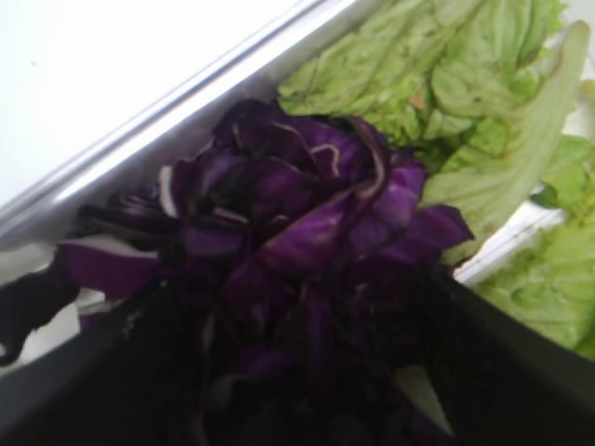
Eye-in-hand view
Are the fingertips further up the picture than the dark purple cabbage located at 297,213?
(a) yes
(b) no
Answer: (b)
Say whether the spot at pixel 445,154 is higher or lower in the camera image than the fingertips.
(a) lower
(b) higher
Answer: (b)
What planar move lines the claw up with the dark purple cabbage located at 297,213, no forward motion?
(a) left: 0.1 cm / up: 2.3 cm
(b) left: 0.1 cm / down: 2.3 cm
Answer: (a)
